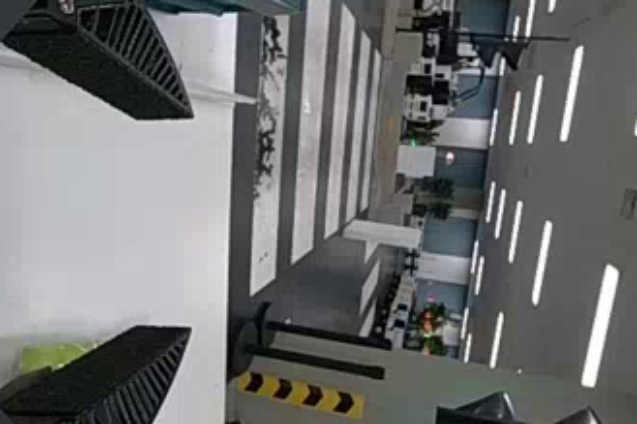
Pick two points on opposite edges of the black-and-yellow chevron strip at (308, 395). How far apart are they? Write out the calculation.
Actual size ≈ 77.3 cm
Edges: (238, 379), (363, 408)
Size in pixels = √((363 - 238)² + (408 - 379)²) = 128 px
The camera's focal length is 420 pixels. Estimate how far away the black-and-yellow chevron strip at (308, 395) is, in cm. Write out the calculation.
Depth = focal length × actual size / size in pixels = 420 × 77.3 / 128 = 253.6 cm
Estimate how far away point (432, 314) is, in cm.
1073.1
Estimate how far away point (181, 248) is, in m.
0.556
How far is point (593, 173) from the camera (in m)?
4.579
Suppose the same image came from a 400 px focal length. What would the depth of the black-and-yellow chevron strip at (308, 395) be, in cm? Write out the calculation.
Depth = focal length × actual size / size in pixels = 400 × 77.3 / 128 = 241.6 cm
